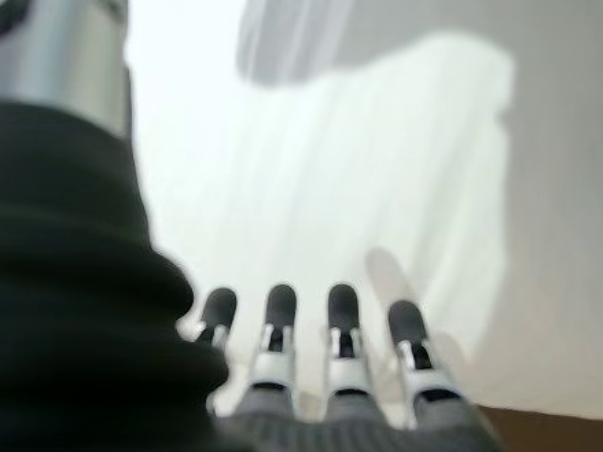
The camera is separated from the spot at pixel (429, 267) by 20.3 cm.
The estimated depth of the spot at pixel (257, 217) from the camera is 23.6 cm.
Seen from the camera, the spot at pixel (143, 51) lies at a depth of 33.0 cm.
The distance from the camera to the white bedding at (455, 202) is 19.7 cm.
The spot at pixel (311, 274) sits 22.2 cm from the camera.
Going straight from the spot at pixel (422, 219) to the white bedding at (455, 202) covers 1.6 cm.
